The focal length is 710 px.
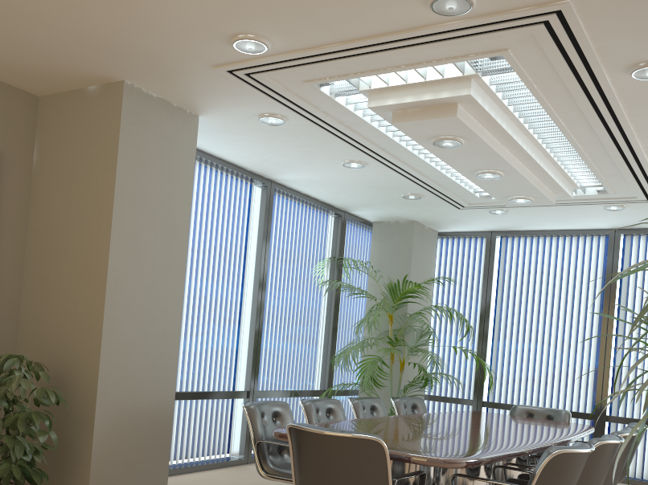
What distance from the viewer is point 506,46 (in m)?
4.14

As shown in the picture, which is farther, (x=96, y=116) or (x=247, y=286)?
(x=247, y=286)

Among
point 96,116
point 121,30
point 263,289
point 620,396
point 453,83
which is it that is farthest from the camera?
point 620,396

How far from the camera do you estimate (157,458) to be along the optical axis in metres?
5.22

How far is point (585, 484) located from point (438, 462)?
1416 millimetres

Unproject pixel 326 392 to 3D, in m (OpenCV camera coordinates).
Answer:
(0.04, 1.77, 8.24)

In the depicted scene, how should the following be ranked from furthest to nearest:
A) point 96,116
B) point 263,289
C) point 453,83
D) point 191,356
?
point 263,289 > point 191,356 > point 96,116 > point 453,83

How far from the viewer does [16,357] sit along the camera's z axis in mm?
4492

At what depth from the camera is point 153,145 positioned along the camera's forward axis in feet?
17.4

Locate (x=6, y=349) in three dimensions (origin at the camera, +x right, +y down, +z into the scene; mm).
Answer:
(-2391, 799, 5190)

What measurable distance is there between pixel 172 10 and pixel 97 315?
6.87ft

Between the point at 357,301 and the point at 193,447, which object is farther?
the point at 357,301

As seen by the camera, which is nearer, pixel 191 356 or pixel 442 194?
pixel 191 356

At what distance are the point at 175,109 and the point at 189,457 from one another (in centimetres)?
328

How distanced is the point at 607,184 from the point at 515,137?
186cm

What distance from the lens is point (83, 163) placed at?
5.17m

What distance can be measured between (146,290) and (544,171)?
11.3ft

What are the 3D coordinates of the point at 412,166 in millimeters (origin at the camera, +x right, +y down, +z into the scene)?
(815, -687, 6744)

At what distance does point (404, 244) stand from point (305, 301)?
1.62 metres

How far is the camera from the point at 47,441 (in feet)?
16.2

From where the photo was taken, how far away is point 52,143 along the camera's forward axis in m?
5.39

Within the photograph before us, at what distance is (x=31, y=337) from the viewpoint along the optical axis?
5191mm

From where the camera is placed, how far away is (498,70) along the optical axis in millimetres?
4543
